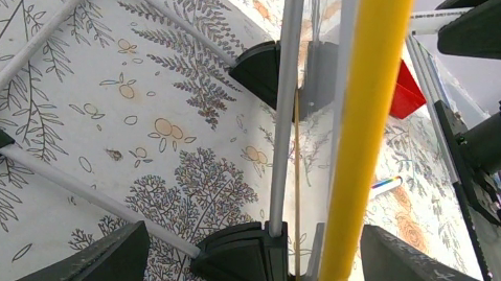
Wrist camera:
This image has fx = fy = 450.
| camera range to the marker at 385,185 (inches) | 14 |
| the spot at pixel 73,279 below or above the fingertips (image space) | below |
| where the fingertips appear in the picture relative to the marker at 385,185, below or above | below |
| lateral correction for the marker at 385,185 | right |
